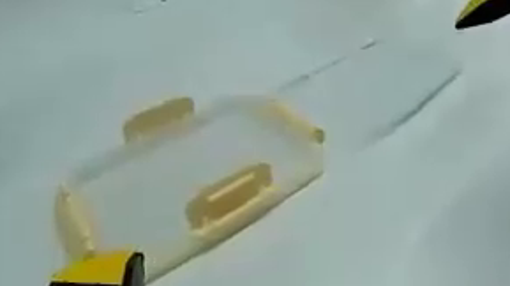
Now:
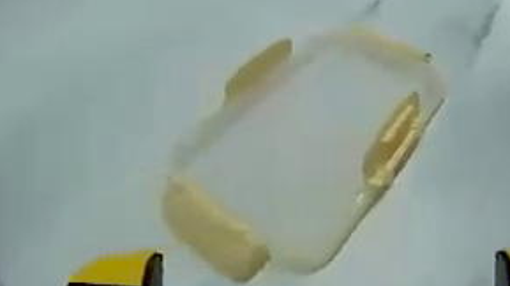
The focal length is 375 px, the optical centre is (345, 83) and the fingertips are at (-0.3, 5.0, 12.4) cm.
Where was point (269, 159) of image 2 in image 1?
[140, 194]
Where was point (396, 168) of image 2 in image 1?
[232, 227]
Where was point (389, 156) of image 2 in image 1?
[221, 214]
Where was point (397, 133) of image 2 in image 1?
[230, 196]
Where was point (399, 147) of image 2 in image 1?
[237, 209]
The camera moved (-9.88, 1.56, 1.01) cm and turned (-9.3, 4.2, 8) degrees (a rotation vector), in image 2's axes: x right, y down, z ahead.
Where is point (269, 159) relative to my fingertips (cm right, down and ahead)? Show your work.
In image 1: (140, 194)
Lens distortion: too large to triangulate
Depth by eye ≈ 20.6 cm
Right of the camera ≈ -4.3 cm
Down from the camera ≈ 4.3 cm
Offset = (right, down, depth) - fingertips = (-4.3, 4.3, 20.6) - (-0.3, 5.0, 12.4) = (-4.0, -0.7, 8.2) cm
Would the fingertips close on that exact spot? no
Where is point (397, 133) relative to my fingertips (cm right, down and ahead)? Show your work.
In image 1: (230, 196)
Lens distortion: significant, but it mostly cancels in the depth
With the camera's turn undone = (230, 196) rotated by (9.3, -4.2, -8) degrees = (217, 151)
Shift in x = 217 - 397 = -180 px
Pixels from centre = 217 - 345 = -128 px
Depth = (focal length · move right - pixels from centre · move ahead) / shift = (375 · (-9.88) - (-128) · 1.01) / (-180) = (-3705 - (-129.28)) / (-180) = -3575.72 / (-180) = 19.9 cm
Right of the camera = (x - centre x) · depth / focal length = (397 - 345) · 19.9 / 375 = 2.8 cm
Down from the camera = (y - centre y) · depth / focal length = (133 - 83) · 19.9 / 375 = 2.7 cm
Offset = (right, down, depth) - fingertips = (2.8, 2.7, 19.9) - (-0.3, 5.0, 12.4) = (3.1, -2.3, 7.5) cm
Would the fingertips close on that exact spot? no
